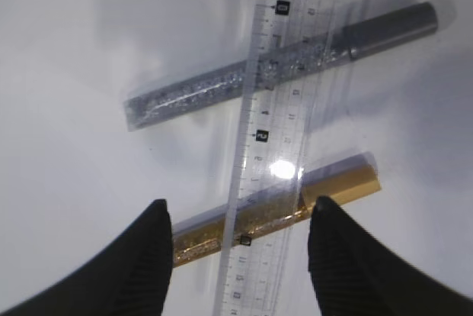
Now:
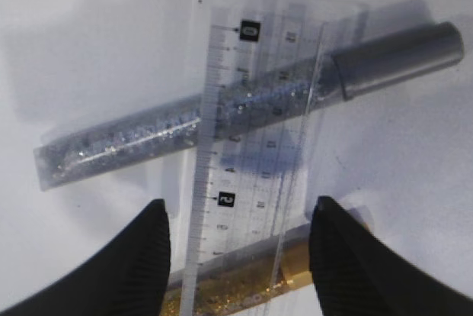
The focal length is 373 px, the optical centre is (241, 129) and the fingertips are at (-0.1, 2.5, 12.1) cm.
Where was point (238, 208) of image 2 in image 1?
[271, 143]
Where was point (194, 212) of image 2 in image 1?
[238, 146]
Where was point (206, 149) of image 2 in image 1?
[248, 96]
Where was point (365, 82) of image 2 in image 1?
[366, 46]
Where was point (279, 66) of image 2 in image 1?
[302, 33]
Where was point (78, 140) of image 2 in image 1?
[157, 92]
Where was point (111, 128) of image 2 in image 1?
[181, 83]
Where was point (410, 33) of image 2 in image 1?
[400, 10]
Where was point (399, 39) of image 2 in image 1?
[391, 14]
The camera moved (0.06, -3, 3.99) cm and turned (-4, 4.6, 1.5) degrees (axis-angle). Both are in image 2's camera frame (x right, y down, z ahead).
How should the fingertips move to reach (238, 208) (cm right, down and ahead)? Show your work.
Same point in image 1: (271, 143)
Lens distortion: small
Corrected for the turn = (271, 143) rotated by (4, -4.6, -1.5) degrees = (241, 117)
Disparity in y = 117 - 208 = -91 px
Pixels from centre = 117 - 129 = -12 px
Depth = (focal length · move down - pixels from centre · move ahead) / disparity = (373 · (-3) - (-12) · 3.99) / (-91) = (-1119 - (-47.88)) / (-91) = -1071.12 / (-91) = 11.8 cm
Right of the camera = (x - centre x) · depth / focal length = (238 - 241) · 11.8 / 373 = -0.1 cm
Down from the camera = (y - centre y) · depth / focal length = (208 - 129) · 11.8 / 373 = 2.5 cm
From the fingertips = (right, down, depth) - fingertips = (-0.1, 2.5, 11.8) - (-0.1, 2.5, 12.1) = (0.0, 0.0, -0.3) cm
Between the fingers? yes
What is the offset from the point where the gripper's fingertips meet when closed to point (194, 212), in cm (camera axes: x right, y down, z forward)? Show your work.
Same point in image 1: (238, 146)
Lens distortion: small
Corrected for the turn = (238, 146) rotated by (4, -4.6, -1.5) degrees = (208, 120)
Disparity in y = 120 - 212 = -92 px
Pixels from centre = 120 - 129 = -9 px
Depth = (focal length · move down - pixels from centre · move ahead) / disparity = (373 · (-3) - (-9) · 3.99) / (-92) = (-1119 - (-35.91)) / (-92) = -1083.09 / (-92) = 11.8 cm
Right of the camera = (x - centre x) · depth / focal length = (194 - 241) · 11.8 / 373 = -1.5 cm
Down from the camera = (y - centre y) · depth / focal length = (212 - 129) · 11.8 / 373 = 2.6 cm
From the fingertips = (right, down, depth) - fingertips = (-1.5, 2.6, 11.8) - (-0.1, 2.5, 12.1) = (-1.4, 0.1, -0.3) cm
Between the fingers? yes
